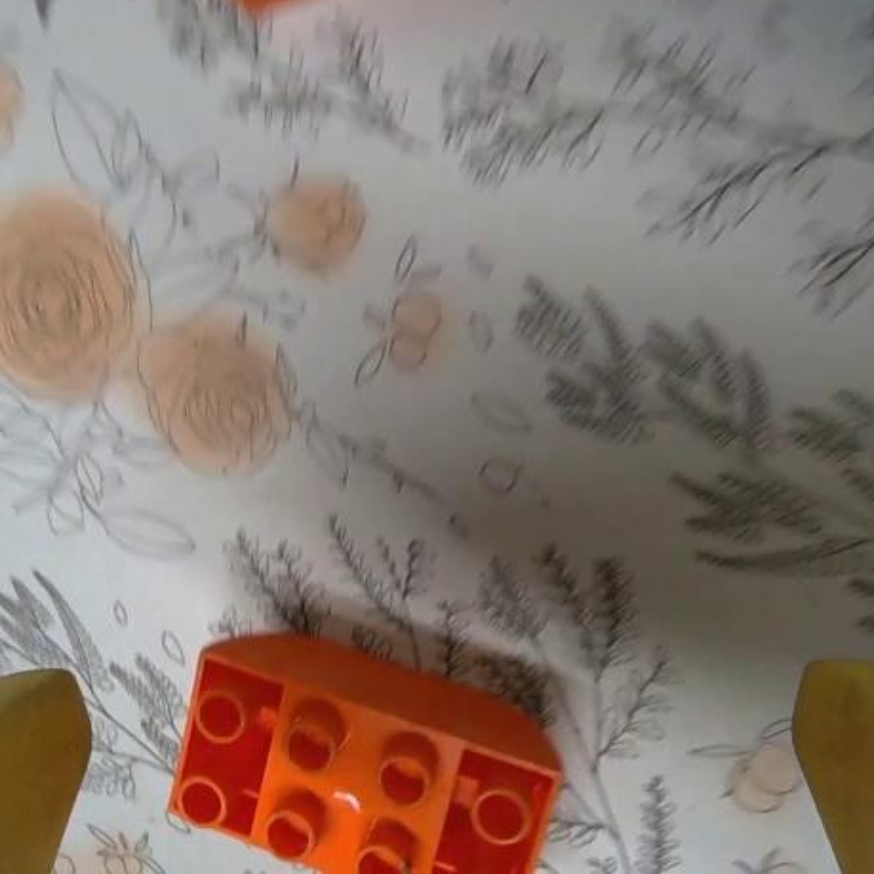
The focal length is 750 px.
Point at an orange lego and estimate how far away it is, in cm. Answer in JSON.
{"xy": [347, 760], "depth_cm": 12.3}
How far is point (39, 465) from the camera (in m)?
0.153
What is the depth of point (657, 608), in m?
0.129
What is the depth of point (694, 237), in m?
0.124
